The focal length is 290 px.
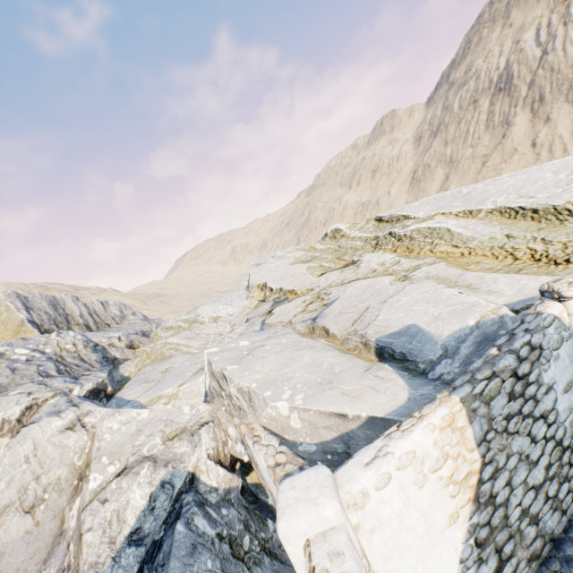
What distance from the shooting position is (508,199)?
401 inches

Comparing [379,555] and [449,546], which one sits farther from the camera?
[449,546]

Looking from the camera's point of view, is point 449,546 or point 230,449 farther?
point 230,449

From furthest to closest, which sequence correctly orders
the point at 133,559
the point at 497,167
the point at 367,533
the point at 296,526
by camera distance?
the point at 497,167 → the point at 133,559 → the point at 367,533 → the point at 296,526

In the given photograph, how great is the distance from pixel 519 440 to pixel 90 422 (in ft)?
28.5

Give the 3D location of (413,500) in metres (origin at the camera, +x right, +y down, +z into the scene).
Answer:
(1.58, 2.68, 3.58)

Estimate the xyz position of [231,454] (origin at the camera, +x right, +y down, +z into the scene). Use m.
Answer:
(-1.27, 3.86, 6.59)

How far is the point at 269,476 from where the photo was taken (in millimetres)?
4387

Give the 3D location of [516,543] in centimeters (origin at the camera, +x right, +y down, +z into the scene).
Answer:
(335, 375, 418)

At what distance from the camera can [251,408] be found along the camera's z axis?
6.04 metres

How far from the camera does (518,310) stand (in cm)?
662

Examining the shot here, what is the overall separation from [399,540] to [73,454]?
6.94 m

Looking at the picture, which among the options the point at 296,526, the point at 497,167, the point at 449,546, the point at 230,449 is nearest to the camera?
the point at 296,526

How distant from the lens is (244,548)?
5230mm

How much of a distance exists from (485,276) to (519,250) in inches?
90.8

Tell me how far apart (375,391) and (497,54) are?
70461 mm

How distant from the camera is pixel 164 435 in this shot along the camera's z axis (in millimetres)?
6457

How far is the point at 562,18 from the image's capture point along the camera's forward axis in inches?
1523

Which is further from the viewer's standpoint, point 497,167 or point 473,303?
point 497,167

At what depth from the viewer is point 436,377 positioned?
18.1 feet

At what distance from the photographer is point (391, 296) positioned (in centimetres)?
727

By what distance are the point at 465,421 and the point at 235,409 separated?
176 inches

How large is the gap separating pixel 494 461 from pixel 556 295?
3.15 m
